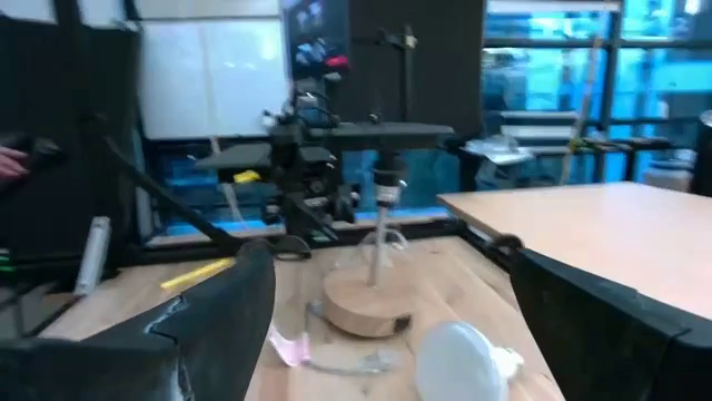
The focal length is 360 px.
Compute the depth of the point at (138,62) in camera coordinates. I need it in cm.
About 230.9 centimeters.
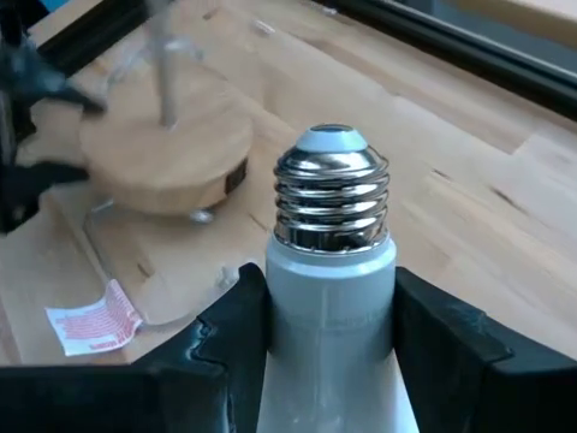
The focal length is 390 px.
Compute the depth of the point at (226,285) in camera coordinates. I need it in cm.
About 30.7 centimeters.
